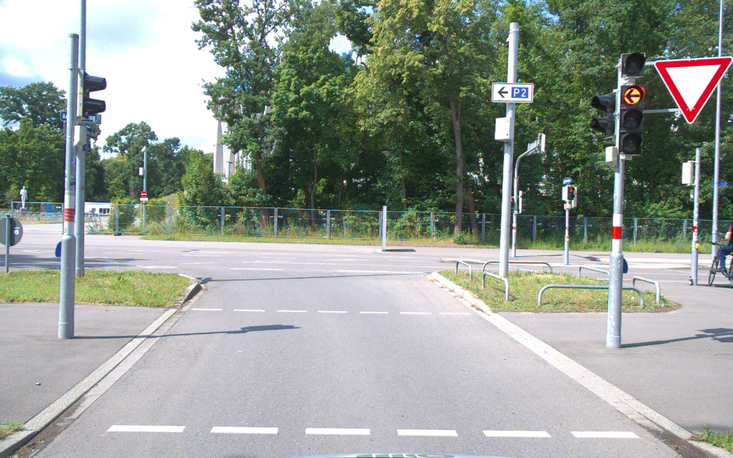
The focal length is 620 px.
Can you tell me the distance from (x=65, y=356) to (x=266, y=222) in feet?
122

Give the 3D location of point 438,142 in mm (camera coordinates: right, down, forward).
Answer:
(4534, -5431, 42179)

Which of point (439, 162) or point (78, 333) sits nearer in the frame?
point (78, 333)

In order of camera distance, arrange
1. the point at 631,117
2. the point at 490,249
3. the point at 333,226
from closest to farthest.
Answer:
the point at 631,117 < the point at 490,249 < the point at 333,226

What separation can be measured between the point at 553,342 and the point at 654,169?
42.3m

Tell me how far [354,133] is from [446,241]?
11.9 meters

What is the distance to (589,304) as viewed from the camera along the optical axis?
11051mm

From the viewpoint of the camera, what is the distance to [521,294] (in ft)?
39.4

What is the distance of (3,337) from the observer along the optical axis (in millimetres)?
7264

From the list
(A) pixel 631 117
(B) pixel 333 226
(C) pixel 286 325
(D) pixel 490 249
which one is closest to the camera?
(A) pixel 631 117

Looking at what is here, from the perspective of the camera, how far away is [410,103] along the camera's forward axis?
1682 inches

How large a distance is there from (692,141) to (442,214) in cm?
1894

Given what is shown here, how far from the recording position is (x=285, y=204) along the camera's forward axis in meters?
45.9

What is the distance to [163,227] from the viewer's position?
139 ft

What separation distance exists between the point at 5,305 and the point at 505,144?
3770cm

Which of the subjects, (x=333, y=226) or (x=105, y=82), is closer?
(x=105, y=82)

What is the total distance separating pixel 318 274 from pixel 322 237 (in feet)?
82.7

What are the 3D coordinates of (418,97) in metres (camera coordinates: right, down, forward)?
(3.21, -8.43, 42.69)

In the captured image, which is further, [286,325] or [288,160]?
[288,160]

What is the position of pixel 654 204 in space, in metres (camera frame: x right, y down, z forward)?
(19.93, -1.43, 43.52)

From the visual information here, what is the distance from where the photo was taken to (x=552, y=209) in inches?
1903

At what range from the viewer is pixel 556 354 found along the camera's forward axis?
731 centimetres

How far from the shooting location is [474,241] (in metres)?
41.1
